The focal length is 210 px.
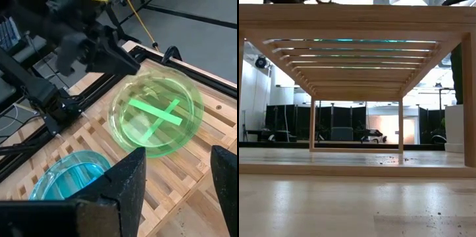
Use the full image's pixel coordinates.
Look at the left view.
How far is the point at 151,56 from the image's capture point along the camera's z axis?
803 millimetres

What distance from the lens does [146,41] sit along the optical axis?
2800mm

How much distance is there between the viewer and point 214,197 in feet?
1.32

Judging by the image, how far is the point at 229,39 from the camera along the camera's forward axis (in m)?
2.04

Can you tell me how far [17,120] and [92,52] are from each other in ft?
2.56

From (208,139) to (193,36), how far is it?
242.4cm

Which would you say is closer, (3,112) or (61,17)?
(61,17)

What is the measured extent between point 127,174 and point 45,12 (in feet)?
1.10

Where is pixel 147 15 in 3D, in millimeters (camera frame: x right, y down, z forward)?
(448, -1595, 3277)

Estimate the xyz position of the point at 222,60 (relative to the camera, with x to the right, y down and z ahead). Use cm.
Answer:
(99.2, -56.3, 190.9)

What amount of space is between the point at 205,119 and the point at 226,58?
6.238 feet

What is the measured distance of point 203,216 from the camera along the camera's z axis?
39.4 cm

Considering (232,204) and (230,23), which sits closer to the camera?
(232,204)

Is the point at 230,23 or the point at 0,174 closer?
the point at 0,174

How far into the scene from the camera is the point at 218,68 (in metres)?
1.86

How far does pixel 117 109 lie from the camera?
0.45 meters

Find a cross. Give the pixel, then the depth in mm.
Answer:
(156, 113), 381 mm

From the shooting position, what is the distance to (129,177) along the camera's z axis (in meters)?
0.07
